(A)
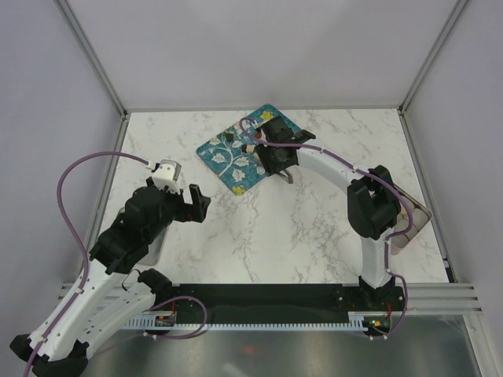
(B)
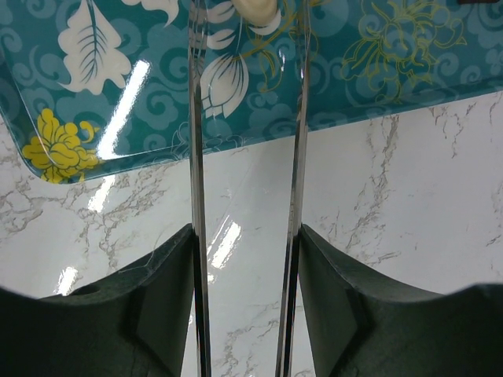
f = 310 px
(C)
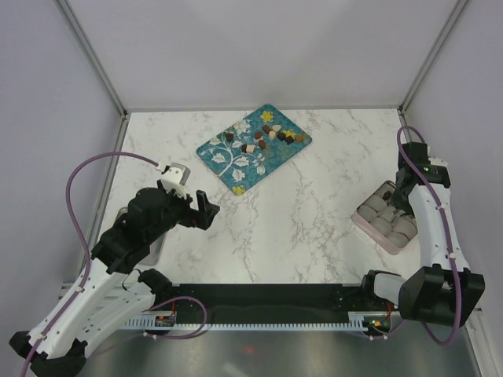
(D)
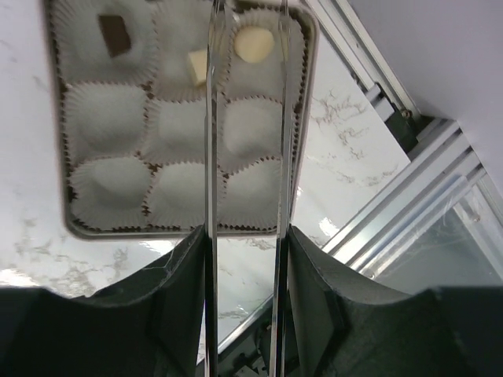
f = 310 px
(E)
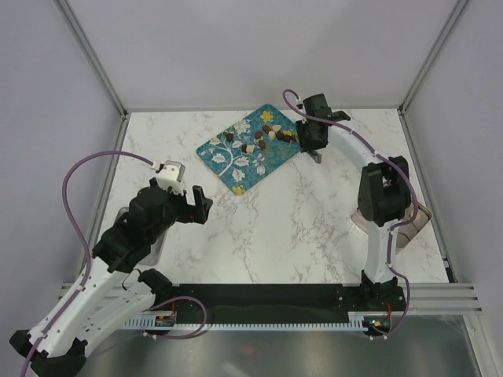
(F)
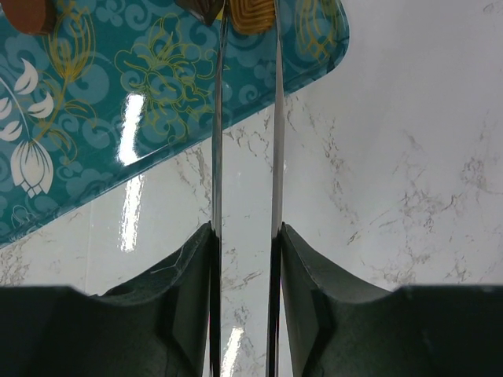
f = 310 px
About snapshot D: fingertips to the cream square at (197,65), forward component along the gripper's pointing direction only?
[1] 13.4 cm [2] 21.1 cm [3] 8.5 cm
1
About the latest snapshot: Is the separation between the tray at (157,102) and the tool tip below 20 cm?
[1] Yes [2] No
1
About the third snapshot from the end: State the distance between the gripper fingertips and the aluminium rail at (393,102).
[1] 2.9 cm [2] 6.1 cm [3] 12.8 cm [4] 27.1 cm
4
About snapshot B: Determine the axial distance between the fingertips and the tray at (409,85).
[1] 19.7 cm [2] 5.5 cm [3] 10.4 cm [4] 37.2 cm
3
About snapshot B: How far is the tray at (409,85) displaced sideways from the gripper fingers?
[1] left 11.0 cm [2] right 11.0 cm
2
